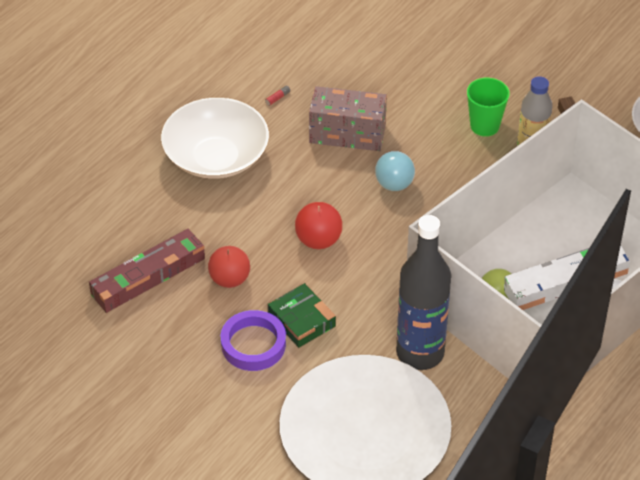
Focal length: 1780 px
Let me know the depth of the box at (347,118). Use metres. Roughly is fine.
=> About 3.0 m
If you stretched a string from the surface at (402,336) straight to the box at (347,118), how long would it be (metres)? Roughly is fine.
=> About 0.5 m
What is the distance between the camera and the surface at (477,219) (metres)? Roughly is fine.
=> About 2.9 m
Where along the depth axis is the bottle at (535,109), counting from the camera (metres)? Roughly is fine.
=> About 3.0 m
